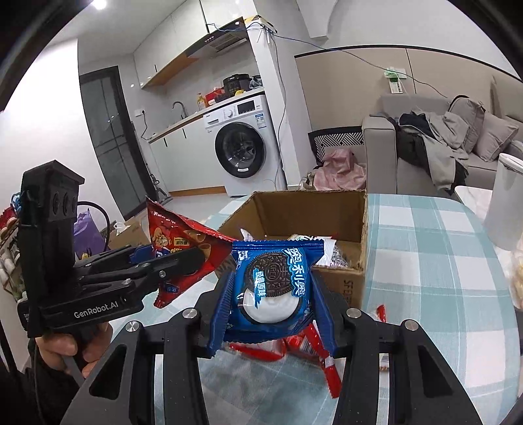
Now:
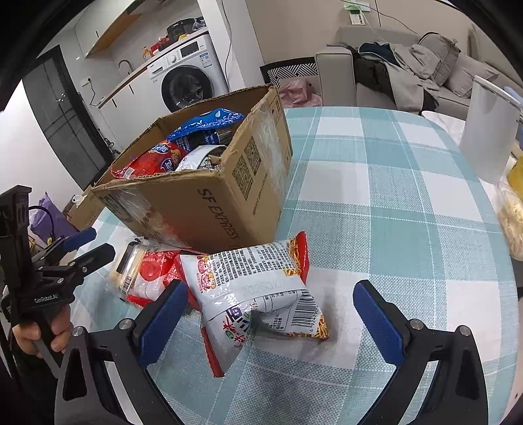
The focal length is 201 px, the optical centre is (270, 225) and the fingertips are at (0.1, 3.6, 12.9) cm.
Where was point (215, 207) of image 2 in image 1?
[348, 290]
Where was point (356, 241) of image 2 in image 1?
[411, 310]
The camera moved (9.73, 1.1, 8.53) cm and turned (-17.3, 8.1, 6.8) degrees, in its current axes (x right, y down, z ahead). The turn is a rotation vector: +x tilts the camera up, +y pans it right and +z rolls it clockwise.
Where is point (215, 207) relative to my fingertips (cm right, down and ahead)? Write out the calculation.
Match in image 1: (348, 290)
Lens distortion: too large to triangulate
Depth by eye ≈ 13.7 cm
Right of the camera ≈ -3.9 cm
Down from the camera ≈ -1.3 cm
From the fingertips = (right, down, depth) − fingertips = (-3.9, -1.3, 13.7) − (0.1, 3.6, 12.9) = (-4.0, -4.9, 0.8) cm
Would closing now pinch that exact spot? no
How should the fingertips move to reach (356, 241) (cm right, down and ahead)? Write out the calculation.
Match in image 1: (411, 310)
Lens distortion: too large to triangulate
Depth by eye ≈ 19.4 cm
Right of the camera ≈ 8.8 cm
Down from the camera ≈ 1.6 cm
From the fingertips = (right, down, depth) − fingertips = (8.8, 1.6, 19.4) − (0.1, 3.6, 12.9) = (8.7, -2.0, 6.5) cm
Would closing now pinch that exact spot? no
